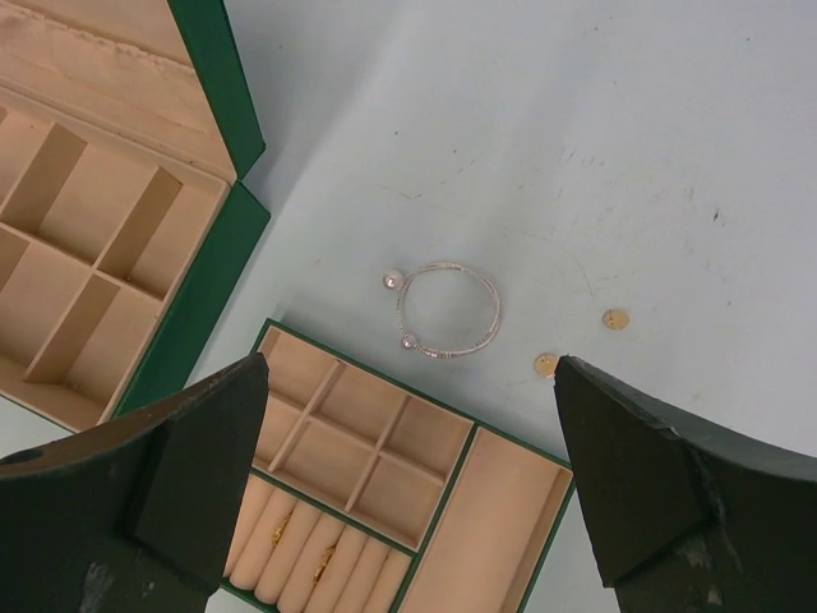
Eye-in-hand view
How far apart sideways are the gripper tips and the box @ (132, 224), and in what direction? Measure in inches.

Should be 7.3 inches left.

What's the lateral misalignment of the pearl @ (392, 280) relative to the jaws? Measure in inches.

Best guess: 0.5 inches left.

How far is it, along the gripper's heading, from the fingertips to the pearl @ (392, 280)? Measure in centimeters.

Something like 14.8 centimeters.

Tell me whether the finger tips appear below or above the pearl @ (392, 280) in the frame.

The finger tips appear below the pearl @ (392, 280) in the frame.

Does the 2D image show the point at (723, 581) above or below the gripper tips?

In the 2D image, the point at (723, 581) is below the gripper tips.

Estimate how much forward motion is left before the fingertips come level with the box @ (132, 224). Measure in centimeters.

It's 17.1 centimeters.

